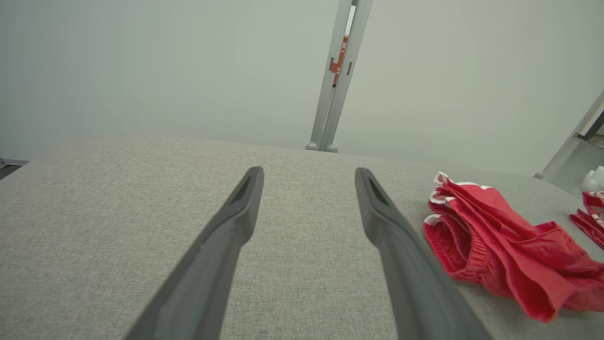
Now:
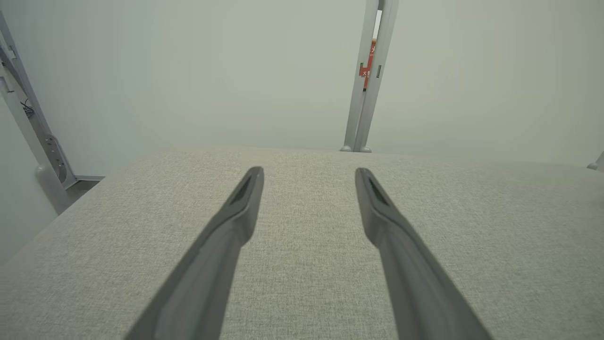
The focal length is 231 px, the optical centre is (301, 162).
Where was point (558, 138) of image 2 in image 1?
[510, 147]
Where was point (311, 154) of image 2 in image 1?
[270, 151]
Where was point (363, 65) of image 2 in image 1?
[334, 60]
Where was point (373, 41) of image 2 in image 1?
[344, 37]
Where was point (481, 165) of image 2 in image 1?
[440, 171]
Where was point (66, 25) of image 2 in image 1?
out of view
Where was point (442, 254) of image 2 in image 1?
hidden
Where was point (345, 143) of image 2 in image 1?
[312, 140]
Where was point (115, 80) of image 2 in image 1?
[52, 52]
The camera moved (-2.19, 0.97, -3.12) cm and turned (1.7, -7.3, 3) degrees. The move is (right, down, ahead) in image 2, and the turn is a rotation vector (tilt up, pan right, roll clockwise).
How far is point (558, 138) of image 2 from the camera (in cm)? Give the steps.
Match in image 1: (510, 147)
Lens distortion: too large to triangulate
Estimated depth ~ 77.5 cm
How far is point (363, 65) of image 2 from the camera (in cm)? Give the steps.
Match in image 1: (334, 60)
Lens distortion: small
With the camera's turn undone = (334, 60) rotated by (-1.7, 7.3, -3) degrees = (359, 63)
Shift in x = 359 - 363 = -4 px, too small to triangulate
Estimated depth ~ 65.5 cm
